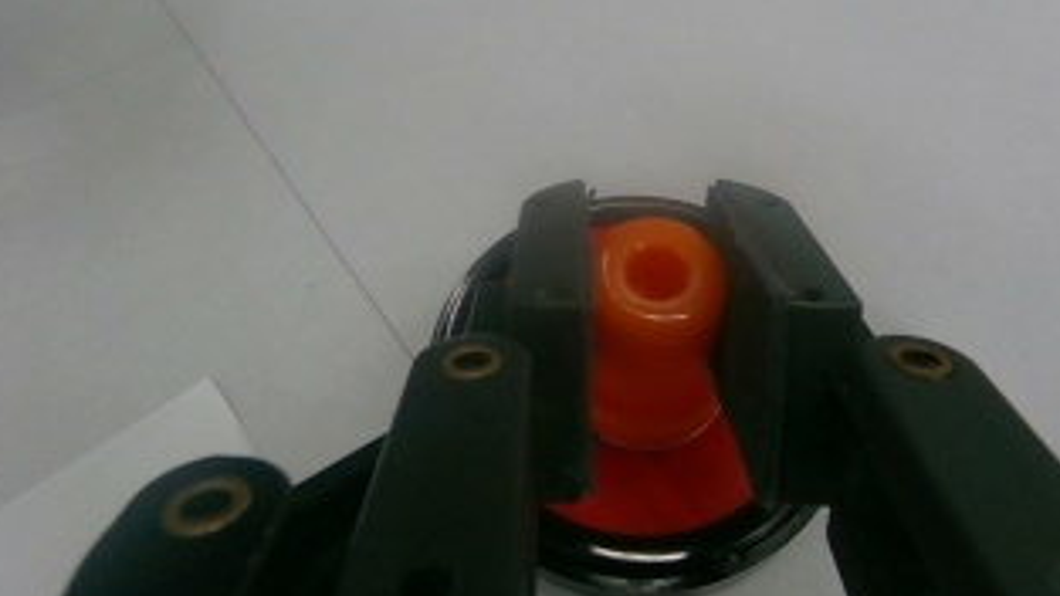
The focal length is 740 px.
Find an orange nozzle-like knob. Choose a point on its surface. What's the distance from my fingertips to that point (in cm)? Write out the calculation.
Where the fingertips would meet: at (642, 262), depth ≈ 11.2 cm
Orange nozzle-like knob: at (658, 262), depth ≈ 9.6 cm
Ahead = object depth - fingertip depth = 9.6 - 11.2 = -1.6 cm
Right of the fingertips ≈ 0.1 cm
Down from the fingertips ≈ -0.1 cm
Straight-line distance = sqrt(ahead^2 + right^2 + down^2) = sqrt((-1.6)^2 + 0.1^2 + (-0.1)^2) = 1.6 cm
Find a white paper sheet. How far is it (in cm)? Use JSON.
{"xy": [1, 570], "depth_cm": 11.2}
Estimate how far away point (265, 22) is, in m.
0.20
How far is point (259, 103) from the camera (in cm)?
17.6
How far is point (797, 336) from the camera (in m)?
0.07
